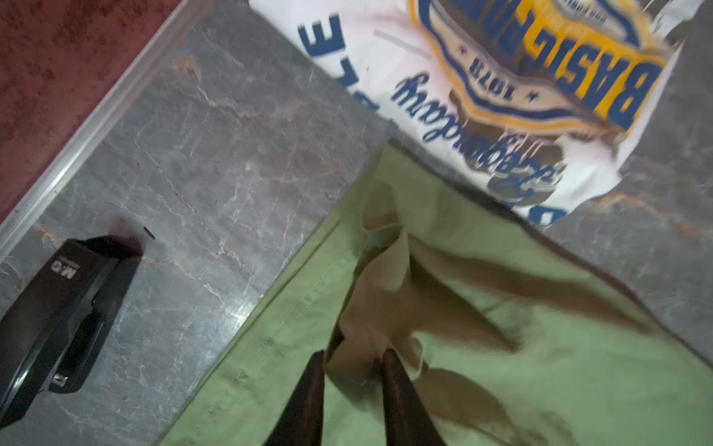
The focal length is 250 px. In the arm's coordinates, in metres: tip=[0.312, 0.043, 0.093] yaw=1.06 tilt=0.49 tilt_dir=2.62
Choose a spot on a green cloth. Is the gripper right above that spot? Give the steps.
Green cloth: at (598, 383)
Where the gripper would land: (350, 302)
Error right in the image ≈ 0.176 m
Error up in the image ≈ -0.055 m
Image right, in the arm's axes = (cos(yaw), sin(yaw)) = (cos(1.06), sin(1.06)) = (0.489, 0.872)
Image up, in the arm's axes = (-sin(yaw), cos(yaw)) = (-0.872, 0.489)
Move = error right × image right + error up × image up = 0.176 × (0.489, 0.872) + (-0.055) × (-0.872, 0.489) = (0.134, 0.127) m
New position = tip + move = (0.312, 0.043) + (0.134, 0.127) = (0.446, 0.170) m
Distance to move = √(0.134² + 0.127²) = 0.185 m
Lined up (within 0.02 m)? 0.185 ≥ 0.02, so no
